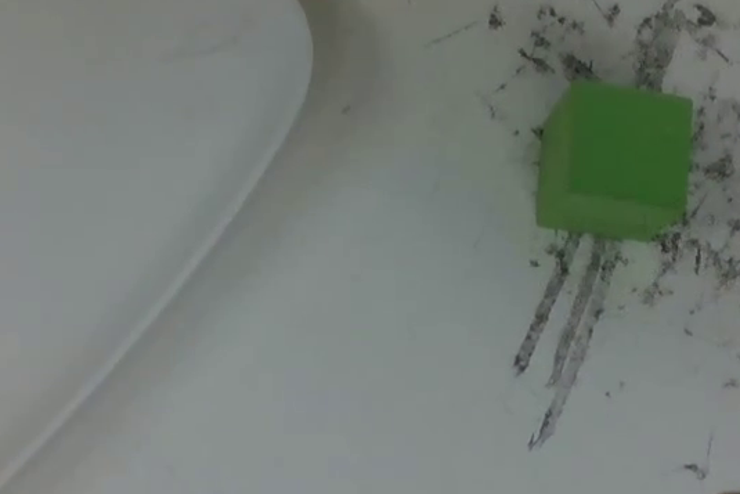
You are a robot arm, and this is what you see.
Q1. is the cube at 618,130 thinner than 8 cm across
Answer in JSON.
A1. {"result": true}

